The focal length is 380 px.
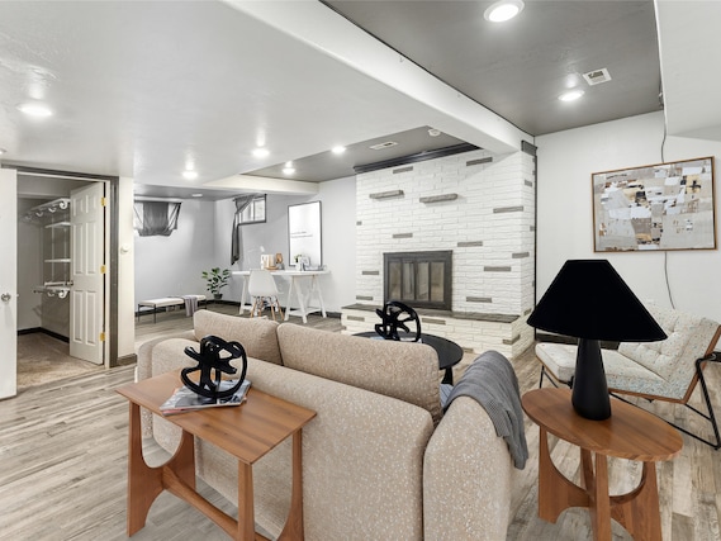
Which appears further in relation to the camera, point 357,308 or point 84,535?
point 357,308

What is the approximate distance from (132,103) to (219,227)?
666cm

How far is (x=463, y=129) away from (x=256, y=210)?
5.45 metres

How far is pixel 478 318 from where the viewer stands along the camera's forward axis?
4.30 meters

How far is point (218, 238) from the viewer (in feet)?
28.3

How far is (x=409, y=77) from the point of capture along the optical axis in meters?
2.50

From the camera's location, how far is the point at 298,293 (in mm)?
6429

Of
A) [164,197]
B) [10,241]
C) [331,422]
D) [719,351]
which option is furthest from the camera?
[164,197]

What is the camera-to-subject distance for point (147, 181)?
4.61 meters

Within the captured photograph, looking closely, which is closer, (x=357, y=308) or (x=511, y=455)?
(x=511, y=455)

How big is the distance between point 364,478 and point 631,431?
1.01 metres

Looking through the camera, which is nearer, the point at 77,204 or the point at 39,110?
the point at 39,110

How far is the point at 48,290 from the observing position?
4.78 metres

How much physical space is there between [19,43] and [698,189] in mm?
5086

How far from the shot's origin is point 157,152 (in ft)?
10.9

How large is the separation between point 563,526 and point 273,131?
9.81 feet

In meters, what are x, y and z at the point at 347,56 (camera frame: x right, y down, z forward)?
(-0.07, -1.12, 1.99)

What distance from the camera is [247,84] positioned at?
211 cm

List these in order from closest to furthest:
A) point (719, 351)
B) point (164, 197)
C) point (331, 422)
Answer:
point (331, 422) → point (719, 351) → point (164, 197)

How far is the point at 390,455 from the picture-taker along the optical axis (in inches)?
49.2

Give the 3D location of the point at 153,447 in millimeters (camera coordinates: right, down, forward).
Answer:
(-1299, 1113, 2335)

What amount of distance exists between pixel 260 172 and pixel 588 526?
545cm

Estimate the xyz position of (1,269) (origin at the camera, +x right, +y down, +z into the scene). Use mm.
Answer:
(-3061, -11, 3117)
